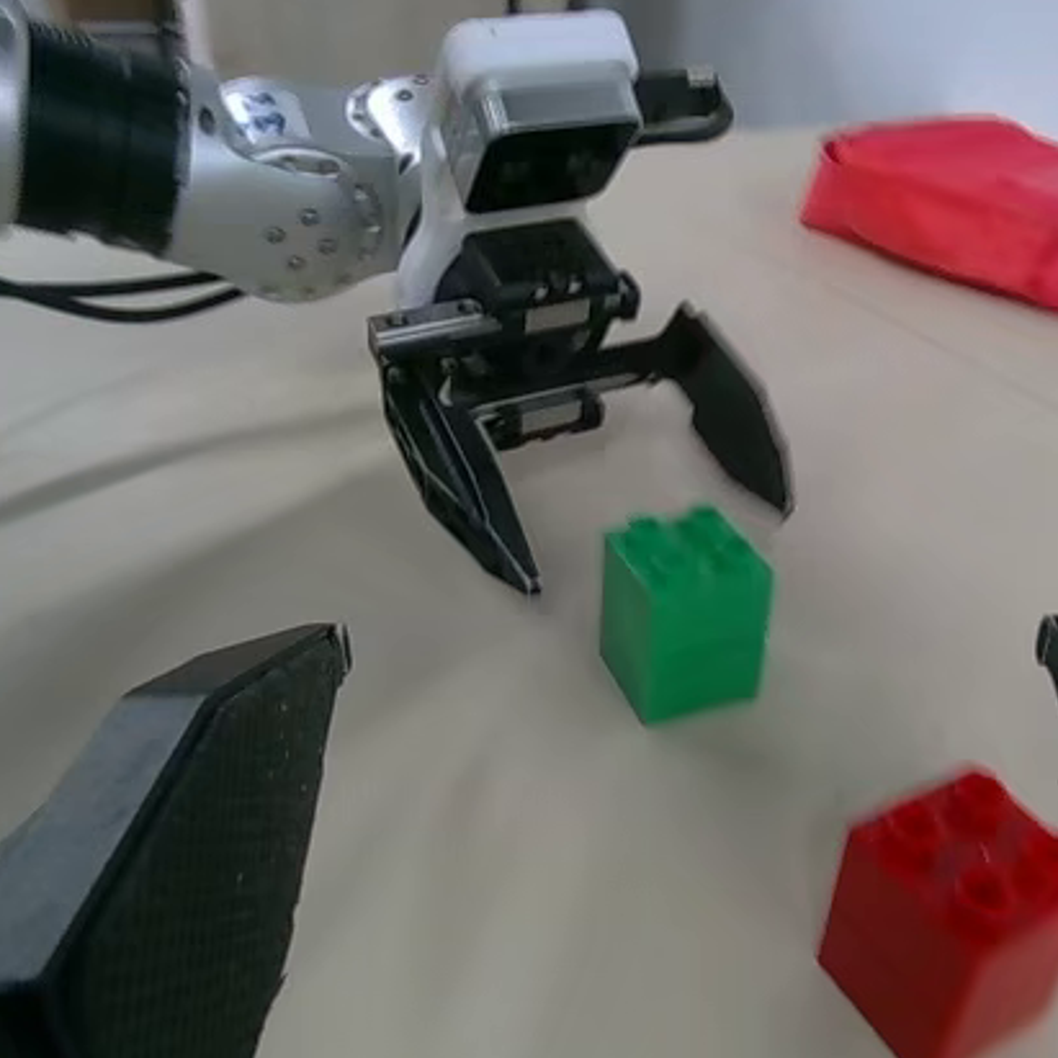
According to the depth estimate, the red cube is 6.1 inches from the camera.
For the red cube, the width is 1.8 inches.
